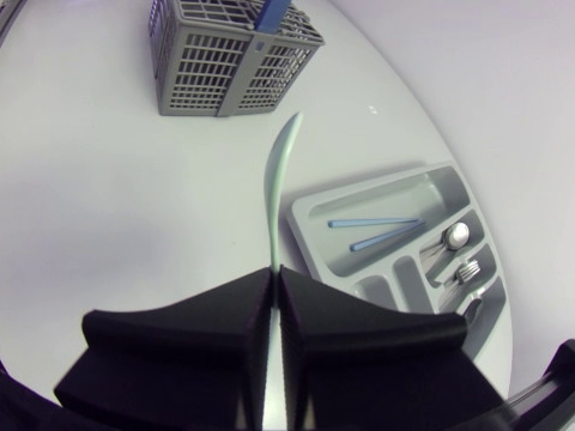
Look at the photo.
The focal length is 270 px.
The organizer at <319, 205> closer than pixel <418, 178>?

yes

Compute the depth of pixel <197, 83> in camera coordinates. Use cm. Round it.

22 cm

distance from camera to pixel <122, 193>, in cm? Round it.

20 cm

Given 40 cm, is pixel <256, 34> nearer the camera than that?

yes

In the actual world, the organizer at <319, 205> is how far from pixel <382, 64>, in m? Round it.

0.58 m

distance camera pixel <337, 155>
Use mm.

353 mm

